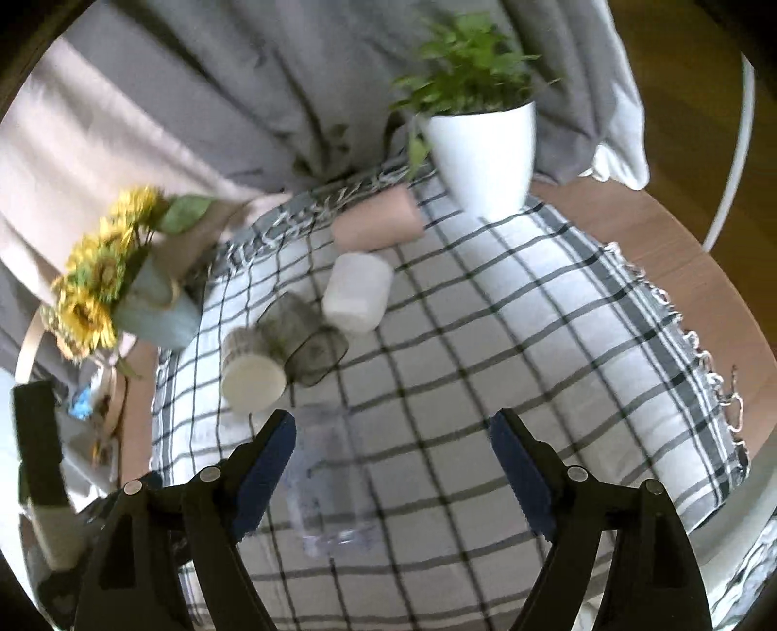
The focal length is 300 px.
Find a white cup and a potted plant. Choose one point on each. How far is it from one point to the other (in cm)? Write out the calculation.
White cup: pixel (354, 303), depth: about 28.3 cm
Potted plant: pixel (473, 106), depth: about 26.3 cm
Offset in the image plane: about 26.8 cm
Depth offset = 28.3 - 26.3 = 2.0 cm
Straight-line distance = sqrt(offset in the image plane^2 + depth offset^2) = sqrt(26.8^2 + 2.0^2) = 26.9 cm
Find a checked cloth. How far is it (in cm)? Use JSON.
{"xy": [530, 316], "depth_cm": 27.1}
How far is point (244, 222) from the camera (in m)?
0.488
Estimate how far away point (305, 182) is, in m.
0.447
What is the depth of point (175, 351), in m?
0.433
